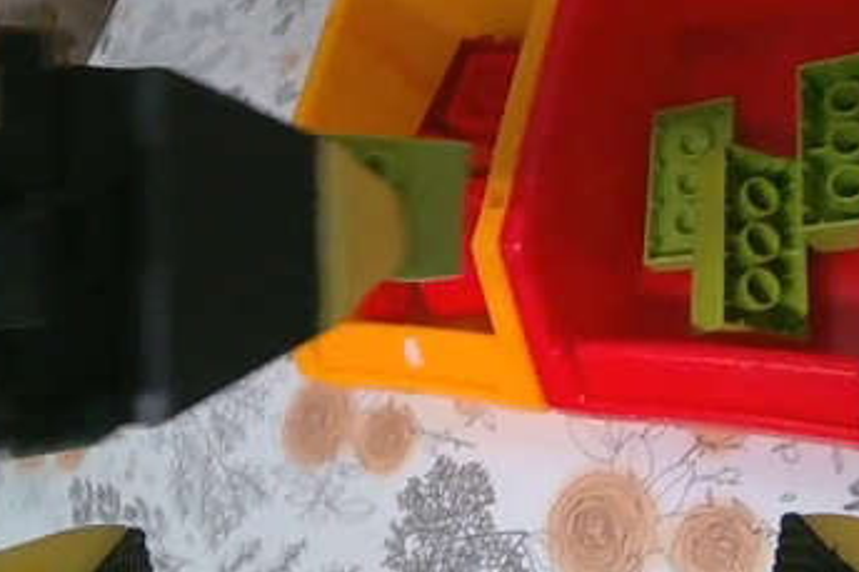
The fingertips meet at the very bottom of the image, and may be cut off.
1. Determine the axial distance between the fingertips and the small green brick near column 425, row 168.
approx. 12.9 centimeters
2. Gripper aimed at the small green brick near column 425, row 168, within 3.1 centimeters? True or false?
true
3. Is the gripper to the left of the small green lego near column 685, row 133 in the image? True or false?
true
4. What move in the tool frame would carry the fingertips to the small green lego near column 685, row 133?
8.8 centimeters right / 6.1 centimeters down / 26.8 centimeters forward
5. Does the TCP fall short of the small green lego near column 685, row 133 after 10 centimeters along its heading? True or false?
true
